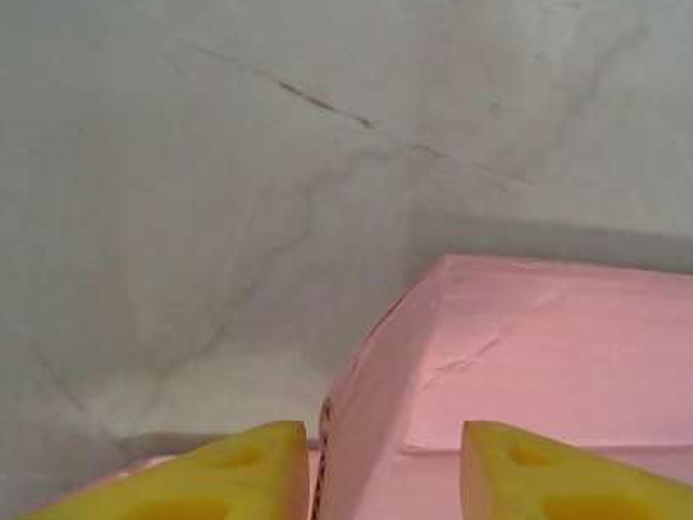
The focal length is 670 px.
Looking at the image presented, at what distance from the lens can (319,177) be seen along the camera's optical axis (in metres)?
0.116

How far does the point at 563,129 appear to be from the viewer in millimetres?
126

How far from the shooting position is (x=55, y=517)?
0.070 m

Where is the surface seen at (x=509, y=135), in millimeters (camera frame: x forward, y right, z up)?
(123, 31, 23)

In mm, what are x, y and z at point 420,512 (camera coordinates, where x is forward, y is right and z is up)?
(131, 14, -48)

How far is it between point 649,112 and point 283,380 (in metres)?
0.088

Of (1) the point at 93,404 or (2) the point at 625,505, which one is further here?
(1) the point at 93,404

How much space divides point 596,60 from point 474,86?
0.026 meters

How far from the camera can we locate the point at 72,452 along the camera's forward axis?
114 millimetres

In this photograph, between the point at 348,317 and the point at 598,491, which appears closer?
the point at 598,491

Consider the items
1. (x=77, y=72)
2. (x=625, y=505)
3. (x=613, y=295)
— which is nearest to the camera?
(x=625, y=505)

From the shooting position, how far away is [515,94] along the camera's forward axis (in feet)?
0.401

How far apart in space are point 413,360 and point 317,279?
0.024 m

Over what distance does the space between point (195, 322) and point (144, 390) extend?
14 millimetres

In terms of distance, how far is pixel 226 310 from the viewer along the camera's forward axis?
0.116 meters

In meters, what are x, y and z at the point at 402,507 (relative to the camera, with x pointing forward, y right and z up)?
(0.130, 0.011, -0.046)

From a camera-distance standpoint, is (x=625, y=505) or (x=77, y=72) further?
(x=77, y=72)

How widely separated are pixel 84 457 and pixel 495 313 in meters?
0.075

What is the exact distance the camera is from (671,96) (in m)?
0.131

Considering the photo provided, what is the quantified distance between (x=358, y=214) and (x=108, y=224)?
0.041m

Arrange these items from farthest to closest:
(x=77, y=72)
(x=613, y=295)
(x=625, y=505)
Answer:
(x=613, y=295) > (x=77, y=72) > (x=625, y=505)

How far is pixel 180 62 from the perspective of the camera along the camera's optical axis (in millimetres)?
107

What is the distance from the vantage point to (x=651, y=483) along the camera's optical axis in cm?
7.2
